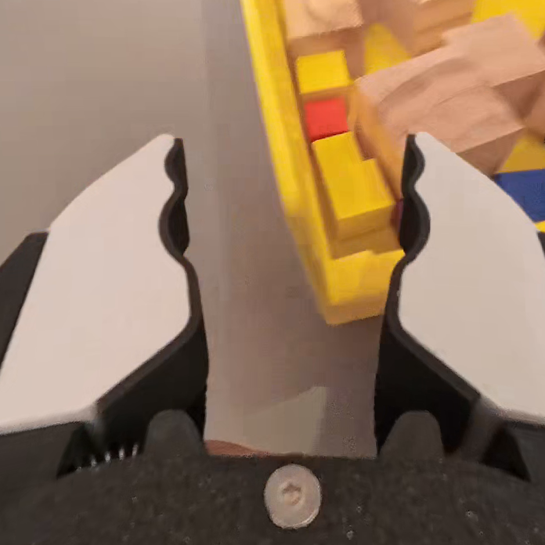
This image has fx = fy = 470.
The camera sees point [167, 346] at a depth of 7.4 centimeters.
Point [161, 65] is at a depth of 27.6 centimeters.
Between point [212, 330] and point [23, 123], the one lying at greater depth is point [23, 123].
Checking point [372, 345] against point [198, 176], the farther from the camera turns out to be point [198, 176].
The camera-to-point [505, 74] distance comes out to 19.3 centimeters.
